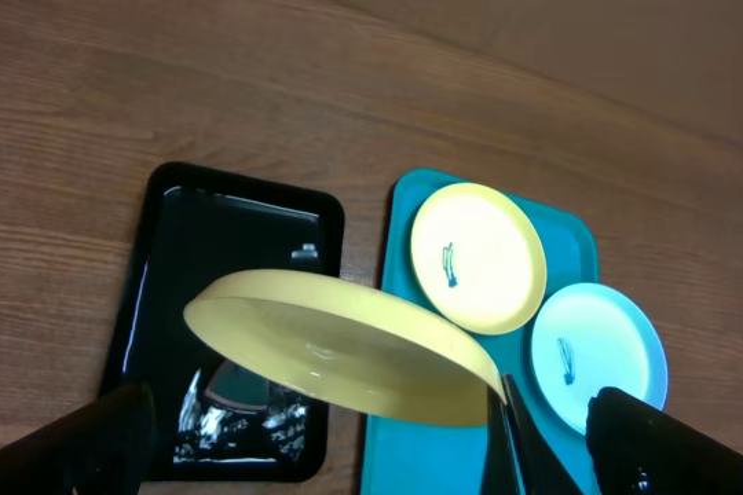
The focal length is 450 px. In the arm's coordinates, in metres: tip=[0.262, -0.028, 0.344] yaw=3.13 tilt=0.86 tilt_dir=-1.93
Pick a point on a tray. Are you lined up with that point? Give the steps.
Tray: at (421, 459)
Spot straight below the gripper: (226, 401)
Gap right in the image ≈ 0.197 m
Gap up in the image ≈ -0.054 m
Image right, in the arm's axes = (cos(yaw), sin(yaw)) = (cos(3.13), sin(3.13)) = (-1.000, 0.012)
Image up, in the arm's axes = (-sin(yaw), cos(yaw)) = (-0.012, -1.000)
Move = gap right × image right + gap up × image up = 0.197 × (-1.000, 0.012) + (-0.054) × (-0.012, -1.000) = (-0.196, 0.056) m
Target = tip + move = (0.262, -0.028) + (-0.196, 0.056) = (0.066, 0.028) m
Length of the move = √((-0.196)² + 0.056²) = 0.204 m
Lined up (within 0.02 m)? 0.204 ≥ 0.02, so no
